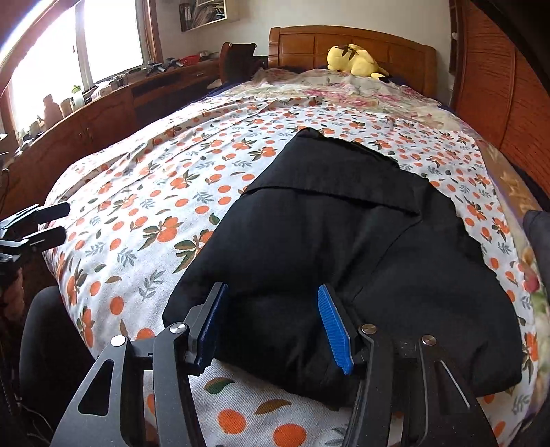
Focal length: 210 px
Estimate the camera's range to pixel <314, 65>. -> 51.9 inches.
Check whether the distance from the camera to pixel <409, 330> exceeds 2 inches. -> Yep.
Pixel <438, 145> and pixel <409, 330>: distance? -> 22.1 inches.
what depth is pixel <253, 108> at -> 22.8 inches.
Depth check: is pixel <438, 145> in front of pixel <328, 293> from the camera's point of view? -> Nope.
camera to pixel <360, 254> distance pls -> 5.3 inches.
